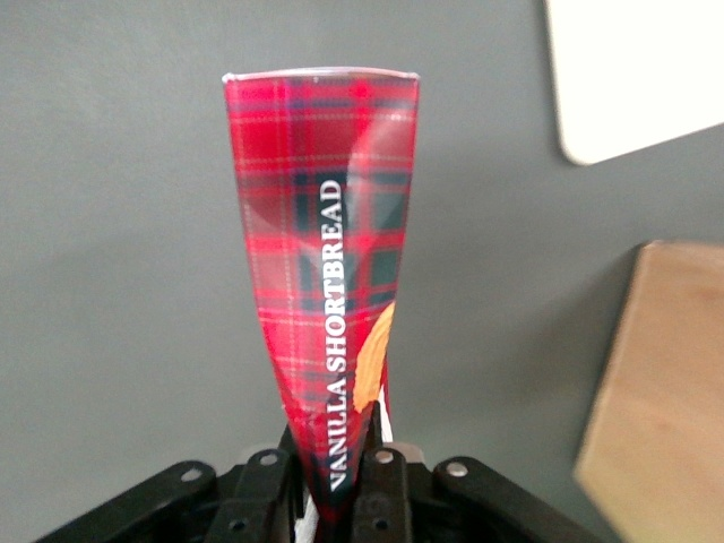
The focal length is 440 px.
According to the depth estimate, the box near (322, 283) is 9.6 centimeters from the camera.
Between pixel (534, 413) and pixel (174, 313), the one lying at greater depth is pixel (534, 413).
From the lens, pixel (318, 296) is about 9.8 centimeters away.
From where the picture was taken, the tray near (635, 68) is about 45.3 centimeters away.
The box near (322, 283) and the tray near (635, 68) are 50.9 centimeters apart.
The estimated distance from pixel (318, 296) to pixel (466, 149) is 40.0 centimeters.
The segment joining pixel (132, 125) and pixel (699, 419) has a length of 61.8 centimeters.
